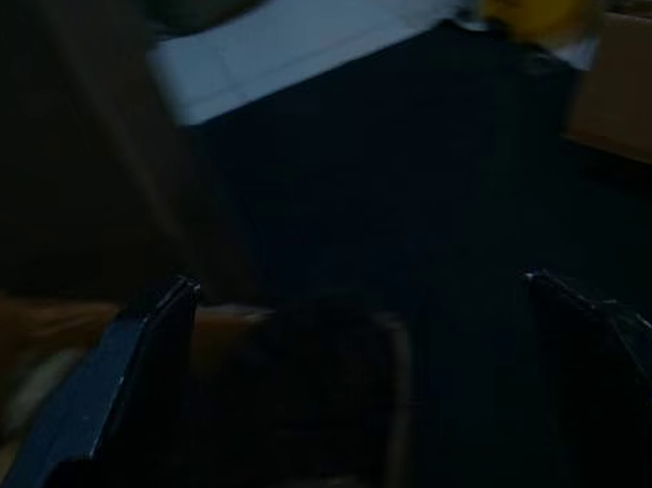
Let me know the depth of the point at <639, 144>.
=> 0.977 meters
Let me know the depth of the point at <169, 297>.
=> 0.096 meters
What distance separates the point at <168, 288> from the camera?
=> 0.099 meters
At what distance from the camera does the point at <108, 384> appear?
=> 0.075 meters
